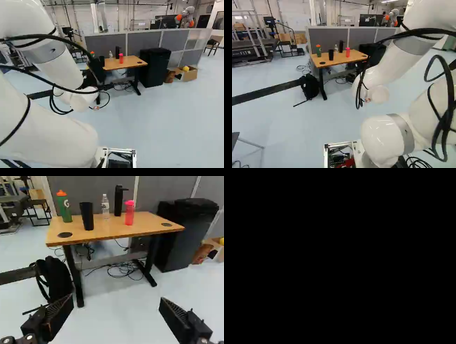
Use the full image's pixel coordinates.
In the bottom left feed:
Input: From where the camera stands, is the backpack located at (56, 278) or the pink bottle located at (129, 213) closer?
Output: The pink bottle.
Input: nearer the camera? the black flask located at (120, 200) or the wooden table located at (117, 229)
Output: The wooden table.
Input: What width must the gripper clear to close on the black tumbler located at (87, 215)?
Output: 8.0 cm.
